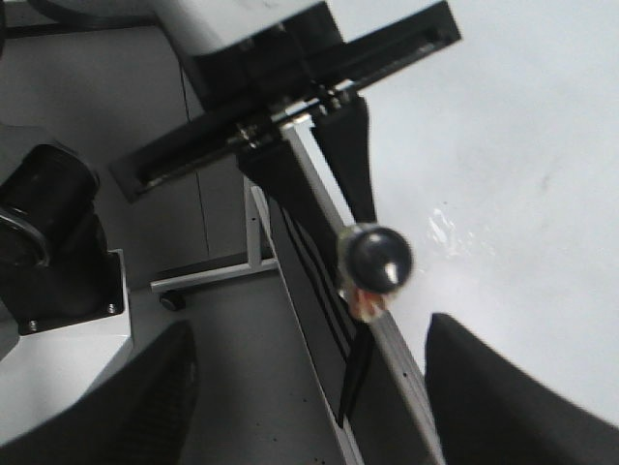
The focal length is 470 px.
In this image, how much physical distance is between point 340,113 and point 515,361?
0.206m

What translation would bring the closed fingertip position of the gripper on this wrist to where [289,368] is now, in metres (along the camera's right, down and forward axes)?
(-0.060, 0.331, 1.063)

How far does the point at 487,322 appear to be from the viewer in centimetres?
31.7

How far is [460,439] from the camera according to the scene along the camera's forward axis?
0.093m

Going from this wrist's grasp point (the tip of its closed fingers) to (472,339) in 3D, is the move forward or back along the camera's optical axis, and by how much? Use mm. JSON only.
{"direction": "back", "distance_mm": 20}

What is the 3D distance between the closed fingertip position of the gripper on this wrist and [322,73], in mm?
105

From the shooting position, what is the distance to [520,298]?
0.309 meters

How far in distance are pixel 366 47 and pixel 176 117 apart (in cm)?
72.5

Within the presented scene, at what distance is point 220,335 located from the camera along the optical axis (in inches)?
49.57

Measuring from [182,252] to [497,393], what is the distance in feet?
3.949

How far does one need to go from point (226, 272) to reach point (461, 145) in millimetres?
995

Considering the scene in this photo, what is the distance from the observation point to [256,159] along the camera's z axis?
0.620 feet

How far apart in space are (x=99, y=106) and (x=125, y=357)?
0.510m

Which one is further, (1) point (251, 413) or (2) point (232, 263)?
(2) point (232, 263)

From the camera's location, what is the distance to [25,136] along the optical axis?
36.4 cm

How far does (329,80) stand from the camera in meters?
0.185

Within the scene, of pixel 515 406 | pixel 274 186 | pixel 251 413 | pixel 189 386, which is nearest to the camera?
pixel 515 406

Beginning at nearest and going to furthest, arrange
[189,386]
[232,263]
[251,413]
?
[189,386]
[251,413]
[232,263]

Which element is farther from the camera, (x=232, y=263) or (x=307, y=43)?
(x=232, y=263)

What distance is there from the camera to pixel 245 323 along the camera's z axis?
1262 mm

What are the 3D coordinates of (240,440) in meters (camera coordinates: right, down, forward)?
(-0.170, 0.507, 1.113)

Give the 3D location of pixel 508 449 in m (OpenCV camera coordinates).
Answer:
(0.030, 0.035, 0.073)

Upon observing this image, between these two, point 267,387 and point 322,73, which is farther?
point 267,387

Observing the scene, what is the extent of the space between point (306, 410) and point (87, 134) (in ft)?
2.512

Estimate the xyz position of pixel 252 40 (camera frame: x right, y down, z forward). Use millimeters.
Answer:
(-22, -67, 174)

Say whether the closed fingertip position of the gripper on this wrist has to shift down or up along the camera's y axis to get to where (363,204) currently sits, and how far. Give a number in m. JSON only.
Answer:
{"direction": "up", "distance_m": 0.039}

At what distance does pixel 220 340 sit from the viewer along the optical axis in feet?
4.105
